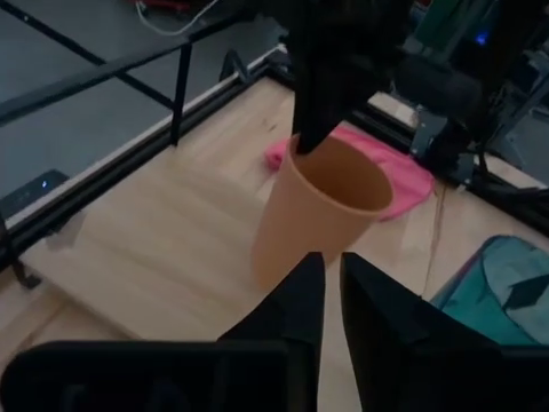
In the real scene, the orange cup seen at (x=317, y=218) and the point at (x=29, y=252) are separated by 0.246 meters, point to point.
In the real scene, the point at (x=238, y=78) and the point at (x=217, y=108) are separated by 0.090 meters, point to point.
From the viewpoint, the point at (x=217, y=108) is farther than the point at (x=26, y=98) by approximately 0.356 meters.
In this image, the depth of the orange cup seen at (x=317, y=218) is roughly 0.247 meters.
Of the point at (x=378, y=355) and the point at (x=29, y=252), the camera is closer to the point at (x=378, y=355).
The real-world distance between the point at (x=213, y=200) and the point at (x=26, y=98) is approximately 0.204 meters.
